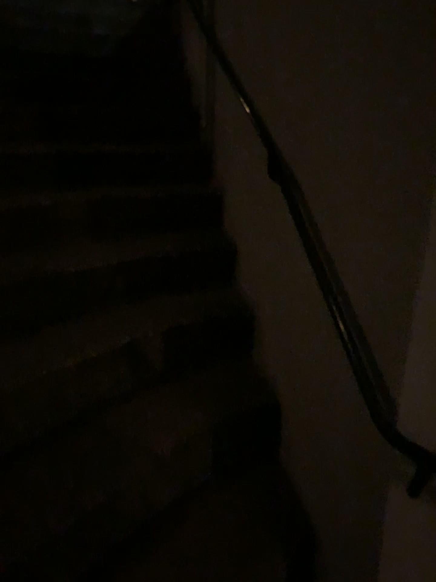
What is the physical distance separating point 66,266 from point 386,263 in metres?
1.19

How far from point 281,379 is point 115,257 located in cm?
80

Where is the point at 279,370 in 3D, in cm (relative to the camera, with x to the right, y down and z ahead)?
(20, 27, 154)

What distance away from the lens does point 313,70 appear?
1185 millimetres

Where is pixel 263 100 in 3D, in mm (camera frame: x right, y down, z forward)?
(151, -600, 1595)

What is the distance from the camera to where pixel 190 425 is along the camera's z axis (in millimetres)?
1445

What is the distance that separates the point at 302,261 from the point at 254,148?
622mm

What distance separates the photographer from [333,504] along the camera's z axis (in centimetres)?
118

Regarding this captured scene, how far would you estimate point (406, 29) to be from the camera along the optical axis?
0.81m

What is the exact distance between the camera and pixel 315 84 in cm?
117

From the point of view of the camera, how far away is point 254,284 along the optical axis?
178 cm

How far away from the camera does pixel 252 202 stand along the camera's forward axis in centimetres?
181

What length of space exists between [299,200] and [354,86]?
361mm

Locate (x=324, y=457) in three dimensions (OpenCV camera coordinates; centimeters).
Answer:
(27, 43, 123)

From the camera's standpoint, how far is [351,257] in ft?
3.39

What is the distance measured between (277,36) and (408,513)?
4.20 feet

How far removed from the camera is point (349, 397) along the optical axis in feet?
3.54
